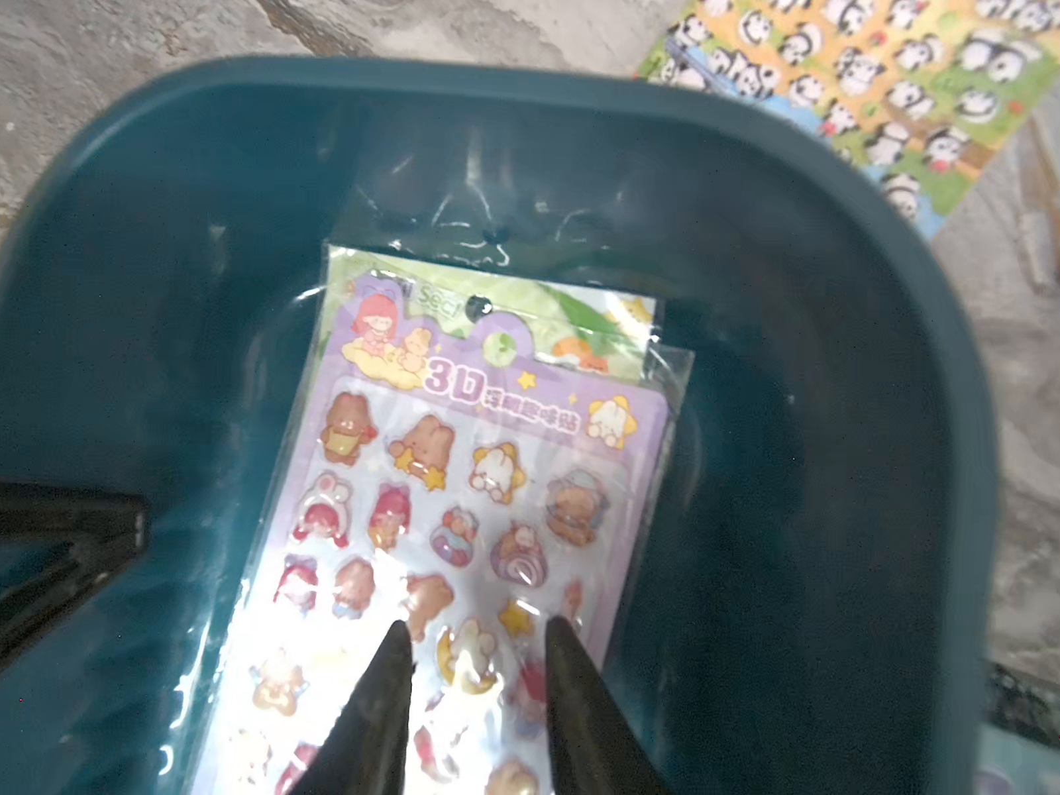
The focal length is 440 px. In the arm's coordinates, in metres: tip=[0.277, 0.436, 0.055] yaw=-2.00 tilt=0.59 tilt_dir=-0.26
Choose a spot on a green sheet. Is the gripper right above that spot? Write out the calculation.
Green sheet: at (568, 313)
Where the gripper would land: (494, 603)
Offset right in the picture: about 0.020 m
Offset up in the picture: about 0.074 m
Picture right, in the arm's axes = (cos(yaw), sin(yaw)) = (cos(-2.00), sin(-2.00)) = (-0.416, -0.909)
Picture up, in the arm's axes = (-sin(yaw), cos(yaw)) = (0.909, -0.416)
Move = offset right * picture right + offset up * picture up = 0.020 * (-0.416, -0.909) + 0.074 * (0.909, -0.416) = (0.059, -0.049) m
Goal = tip + move = (0.277, 0.436) + (0.059, -0.049) = (0.336, 0.387) m
Length of the move = sqrt(0.059^2 + (-0.049)^2) = 0.077 m
Lined up (within 0.02 m)? 0.077 >= 0.02, so no
